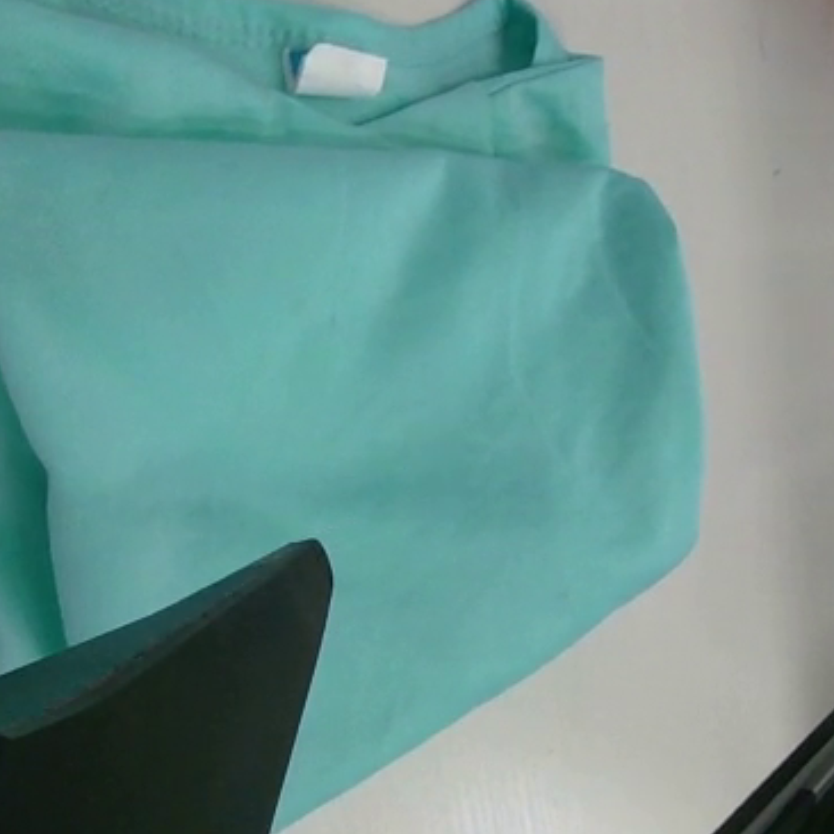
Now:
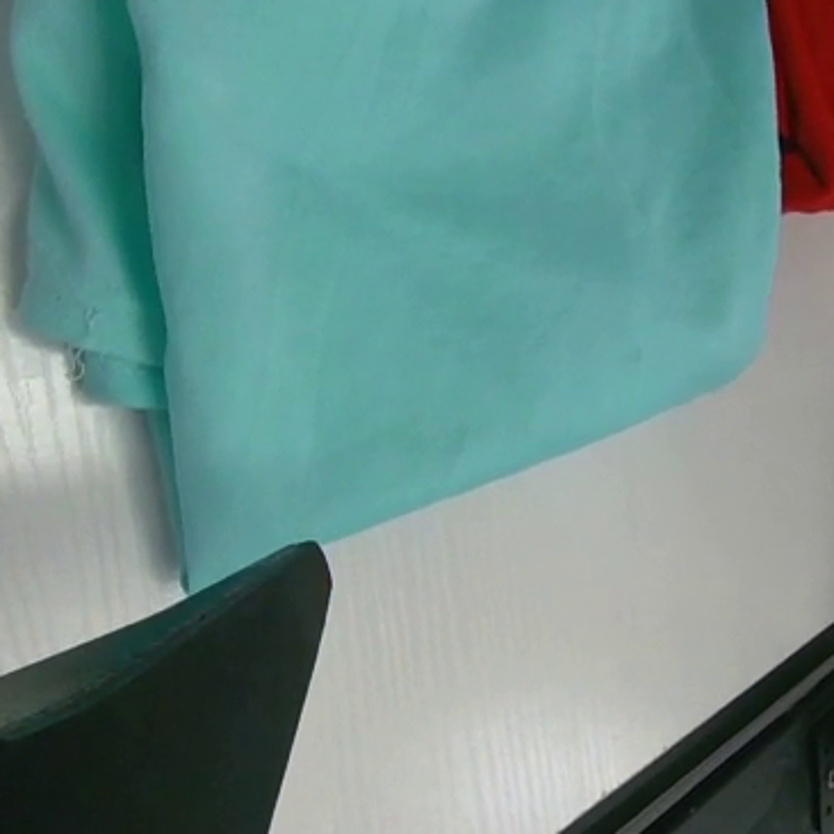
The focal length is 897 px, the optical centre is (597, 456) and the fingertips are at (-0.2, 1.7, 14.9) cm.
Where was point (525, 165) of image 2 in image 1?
[444, 436]
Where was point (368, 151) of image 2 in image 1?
[281, 466]
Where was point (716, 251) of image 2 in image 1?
[642, 477]
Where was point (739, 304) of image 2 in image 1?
[669, 513]
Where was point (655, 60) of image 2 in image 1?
[571, 303]
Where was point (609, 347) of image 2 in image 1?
[536, 592]
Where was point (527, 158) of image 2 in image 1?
[446, 429]
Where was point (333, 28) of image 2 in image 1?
[238, 370]
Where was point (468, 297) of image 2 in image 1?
[390, 581]
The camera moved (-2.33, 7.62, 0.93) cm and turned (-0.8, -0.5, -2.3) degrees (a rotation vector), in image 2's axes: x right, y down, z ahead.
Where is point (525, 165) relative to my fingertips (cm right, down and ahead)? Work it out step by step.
Same point in image 1: (444, 436)
Lens distortion: small
Without the rotation = (444, 436) rotated by (0.8, 0.5, 2.3) degrees = (453, 418)
Parallax in y = 418 − 165 = 253 px
Pixels from centre = 418 − 456 = -38 px
Depth = (focal length × move down − pixels from centre × move ahead) ÷ parallax = (897 × 7.62 − (-38) × 0.93) ÷ 253 = (6835.14 − (-35.34)) ÷ 253 = 6870.48 ÷ 253 = 27.2 cm
Right of the camera = (x − centre x) × depth ÷ focal length = (525 − 597) × 27.2 ÷ 897 = -2.2 cm
Down from the camera = (y − centre y) × depth ÷ focal length = (165 − 456) × 27.2 ÷ 897 = -8.8 cm
From the fingertips = (right, down, depth) − fingertips = (-2.2, -8.8, 27.2) − (-0.2, 1.7, 14.9) = (-2.0, -10.5, 12.3) cm
Between the fingers? no
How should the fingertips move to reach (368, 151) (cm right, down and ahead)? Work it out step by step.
Same point in image 1: (281, 466)
Lens distortion: small
Without the rotation = (281, 466) rotated by (0.8, 0.5, 2.3) degrees = (290, 441)
Parallax in y = 441 − 151 = 290 px
Pixels from centre = 441 − 456 = -15 px
Depth = (focal length × move down − pixels from centre × move ahead) ÷ parallax = (897 × 7.62 − (-15) × 0.93) ÷ 290 = (6835.14 − (-13.95)) ÷ 290 = 6849.09 ÷ 290 = 23.6 cm
Right of the camera = (x − centre x) × depth ÷ focal length = (368 − 597) × 23.6 ÷ 897 = -6.0 cm
Down from the camera = (y − centre y) × depth ÷ focal length = (151 − 456) × 23.6 ÷ 897 = -8.0 cm
From the fingertips = (right, down, depth) − fingertips = (-6.0, -8.0, 23.6) − (-0.2, 1.7, 14.9) = (-5.8, -9.7, 8.7) cm
Between the fingers? no
